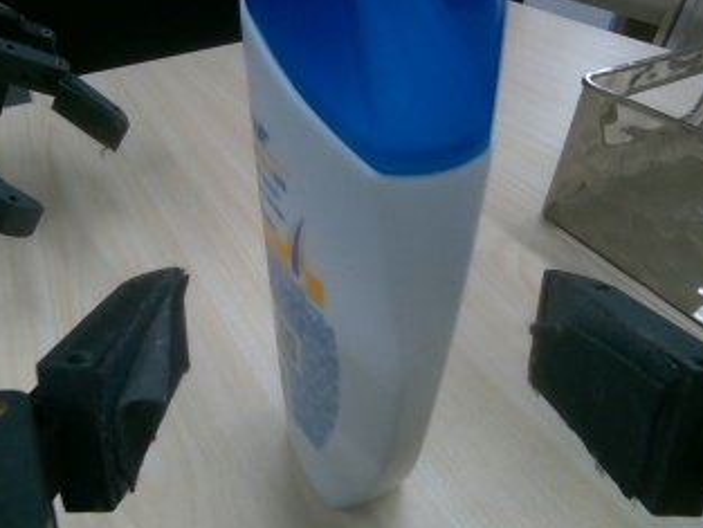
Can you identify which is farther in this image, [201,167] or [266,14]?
[201,167]

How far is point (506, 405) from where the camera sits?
7.55 inches

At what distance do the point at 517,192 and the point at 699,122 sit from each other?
0.393ft

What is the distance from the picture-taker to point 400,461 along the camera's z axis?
0.127m

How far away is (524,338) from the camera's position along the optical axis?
216 millimetres

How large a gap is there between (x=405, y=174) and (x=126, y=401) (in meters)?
0.053

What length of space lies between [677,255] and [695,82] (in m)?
0.159

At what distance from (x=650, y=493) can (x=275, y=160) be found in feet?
0.258

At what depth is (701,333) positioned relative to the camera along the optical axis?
21.8 centimetres

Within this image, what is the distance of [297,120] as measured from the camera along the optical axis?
0.245 feet

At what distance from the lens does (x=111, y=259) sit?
24.5 centimetres

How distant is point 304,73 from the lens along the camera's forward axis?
0.230 feet

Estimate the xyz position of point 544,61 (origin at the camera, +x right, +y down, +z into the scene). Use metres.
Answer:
(0.174, -0.183, 0.454)

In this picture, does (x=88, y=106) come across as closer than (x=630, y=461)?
No

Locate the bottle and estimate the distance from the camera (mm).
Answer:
(367,252), 80 mm

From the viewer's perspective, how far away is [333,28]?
6.5 cm

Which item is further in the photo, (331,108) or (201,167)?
(201,167)

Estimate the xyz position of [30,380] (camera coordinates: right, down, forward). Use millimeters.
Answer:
(-132, 48, 189)
